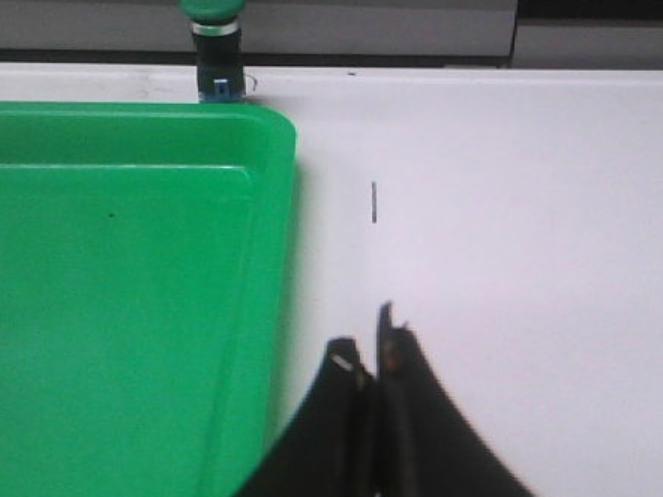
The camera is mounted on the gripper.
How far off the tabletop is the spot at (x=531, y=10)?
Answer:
Around 41mm.
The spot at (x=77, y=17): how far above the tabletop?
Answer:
Around 33mm.
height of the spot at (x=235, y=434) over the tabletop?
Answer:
Around 27mm.
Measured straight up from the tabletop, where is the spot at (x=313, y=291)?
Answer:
Around 0mm.
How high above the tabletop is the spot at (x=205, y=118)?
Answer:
Around 30mm.
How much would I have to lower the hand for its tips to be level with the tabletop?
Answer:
Around 142mm.
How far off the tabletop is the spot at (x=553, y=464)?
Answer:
Around 0mm.
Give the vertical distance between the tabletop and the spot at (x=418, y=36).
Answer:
Around 21mm.
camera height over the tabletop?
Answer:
Around 235mm.
